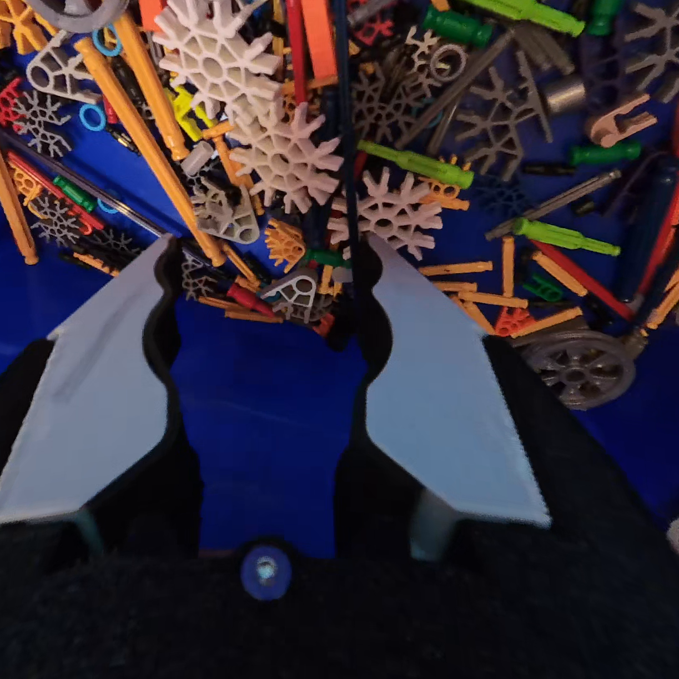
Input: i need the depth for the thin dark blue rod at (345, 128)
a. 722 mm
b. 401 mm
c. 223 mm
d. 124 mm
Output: d
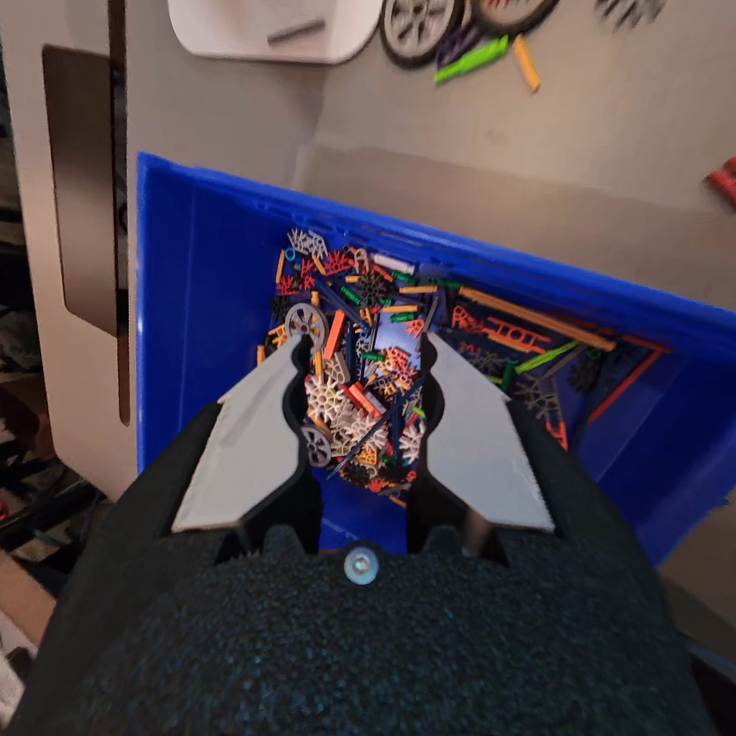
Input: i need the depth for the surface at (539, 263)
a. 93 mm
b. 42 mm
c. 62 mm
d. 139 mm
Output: a
